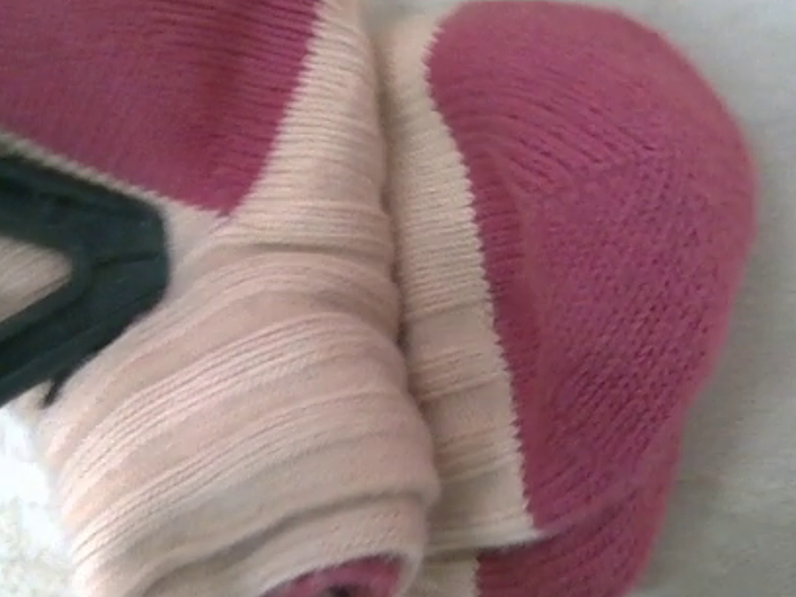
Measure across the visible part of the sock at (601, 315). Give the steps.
True span ≈ 4.1 cm
Edges: (405, 322), (729, 311)
Span in pixels = √((729 - 405)² + (322 - 311)²) = 324 px
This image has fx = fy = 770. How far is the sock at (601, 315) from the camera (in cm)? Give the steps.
Depth = focal length × true span / span in pixels = 770 × 4.1 / 324 = 9.7 cm
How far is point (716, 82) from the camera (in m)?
0.095
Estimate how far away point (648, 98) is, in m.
0.088
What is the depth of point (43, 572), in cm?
19.9
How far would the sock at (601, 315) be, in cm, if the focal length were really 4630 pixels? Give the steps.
Depth = focal length × true span / span in pixels = 4630 × 4.1 / 324 = 58.6 cm
